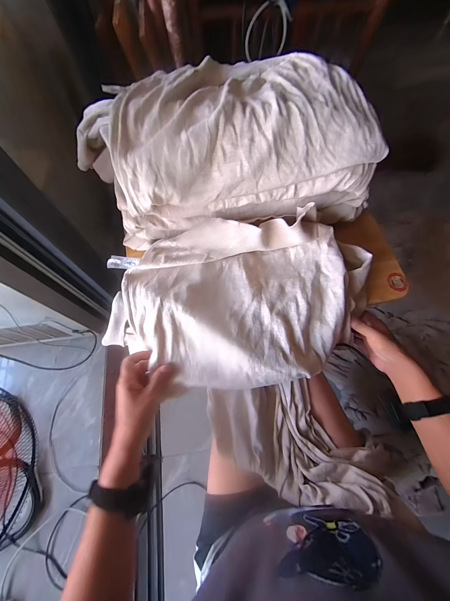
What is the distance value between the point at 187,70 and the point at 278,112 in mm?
203

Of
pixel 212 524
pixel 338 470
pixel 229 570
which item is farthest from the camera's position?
pixel 212 524

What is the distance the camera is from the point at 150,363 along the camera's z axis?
38.8 cm

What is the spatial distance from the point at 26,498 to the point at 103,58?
4.216 ft

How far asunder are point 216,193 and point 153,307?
21.8 cm

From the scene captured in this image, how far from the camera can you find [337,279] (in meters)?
0.436

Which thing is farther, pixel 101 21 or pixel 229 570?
pixel 101 21

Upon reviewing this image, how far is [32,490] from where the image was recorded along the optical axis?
0.745m

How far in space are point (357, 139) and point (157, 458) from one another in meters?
1.003

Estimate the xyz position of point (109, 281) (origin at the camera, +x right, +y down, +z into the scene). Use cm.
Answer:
(-26.2, -4.4, 55.9)

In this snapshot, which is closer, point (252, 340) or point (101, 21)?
point (252, 340)

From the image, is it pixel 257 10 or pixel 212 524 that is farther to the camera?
pixel 257 10

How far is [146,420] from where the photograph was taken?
1.115 ft

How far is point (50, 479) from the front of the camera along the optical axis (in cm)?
77.8

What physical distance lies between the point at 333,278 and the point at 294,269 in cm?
7.2

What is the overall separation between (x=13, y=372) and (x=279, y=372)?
107.4 centimetres

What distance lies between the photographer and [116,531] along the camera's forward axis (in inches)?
11.58

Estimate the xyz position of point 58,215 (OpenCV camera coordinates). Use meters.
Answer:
(-0.281, -0.144, 0.417)

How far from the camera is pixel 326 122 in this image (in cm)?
39.0

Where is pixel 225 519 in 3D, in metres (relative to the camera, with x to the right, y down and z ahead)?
(0.000, 0.383, 0.426)

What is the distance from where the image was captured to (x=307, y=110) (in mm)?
387

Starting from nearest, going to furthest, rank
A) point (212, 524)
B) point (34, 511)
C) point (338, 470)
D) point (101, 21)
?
point (338, 470), point (212, 524), point (101, 21), point (34, 511)

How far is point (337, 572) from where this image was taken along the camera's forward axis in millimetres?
190
